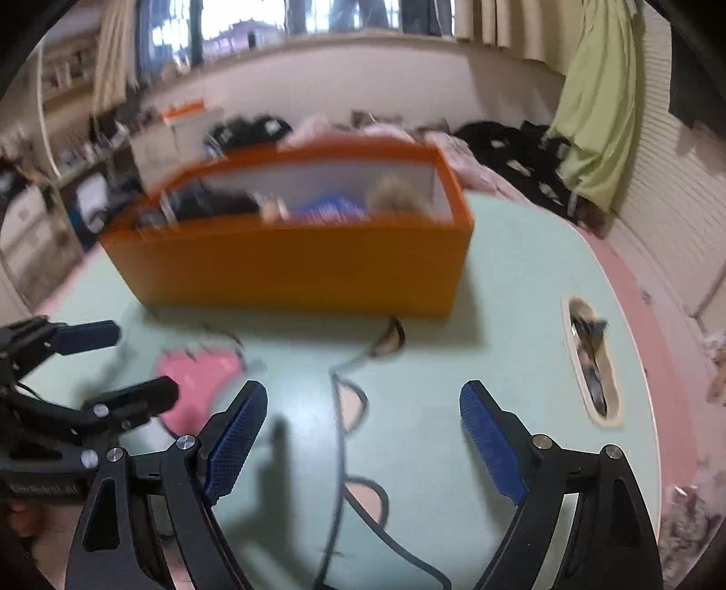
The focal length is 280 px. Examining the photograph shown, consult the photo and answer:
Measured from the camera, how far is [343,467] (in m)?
0.119

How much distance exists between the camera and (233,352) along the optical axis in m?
0.164

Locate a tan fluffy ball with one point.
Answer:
(395, 195)

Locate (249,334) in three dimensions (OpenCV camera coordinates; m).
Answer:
(-0.074, 0.017, 0.172)

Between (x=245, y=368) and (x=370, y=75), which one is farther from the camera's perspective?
(x=370, y=75)

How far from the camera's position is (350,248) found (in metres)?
0.137

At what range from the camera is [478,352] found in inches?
6.18

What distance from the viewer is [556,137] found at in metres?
0.766

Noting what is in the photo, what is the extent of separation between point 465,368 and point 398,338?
0.044 metres

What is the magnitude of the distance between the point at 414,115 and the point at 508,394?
4.466ft

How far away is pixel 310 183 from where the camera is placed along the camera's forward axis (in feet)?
0.804

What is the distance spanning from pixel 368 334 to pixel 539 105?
1.557 meters

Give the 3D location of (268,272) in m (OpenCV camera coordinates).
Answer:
(-0.054, -0.021, 0.156)

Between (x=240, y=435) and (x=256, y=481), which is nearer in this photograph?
(x=240, y=435)

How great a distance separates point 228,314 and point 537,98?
1596 mm

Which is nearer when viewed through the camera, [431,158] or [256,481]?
[256,481]

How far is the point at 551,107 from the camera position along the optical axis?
90.1 cm

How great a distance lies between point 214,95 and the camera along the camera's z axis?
3.522ft
